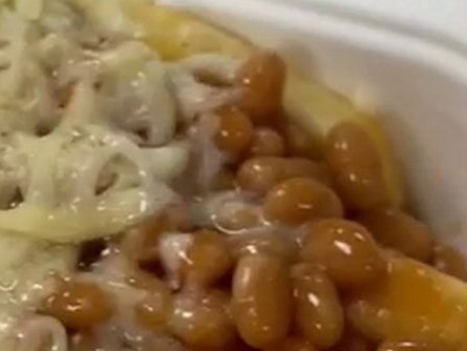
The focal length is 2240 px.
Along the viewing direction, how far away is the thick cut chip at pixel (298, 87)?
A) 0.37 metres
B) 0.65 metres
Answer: A
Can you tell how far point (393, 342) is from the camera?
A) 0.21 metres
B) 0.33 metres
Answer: B
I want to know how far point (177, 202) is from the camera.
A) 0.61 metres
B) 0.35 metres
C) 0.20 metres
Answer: B
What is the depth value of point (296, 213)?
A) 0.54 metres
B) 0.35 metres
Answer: B
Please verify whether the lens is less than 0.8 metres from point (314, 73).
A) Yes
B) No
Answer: A
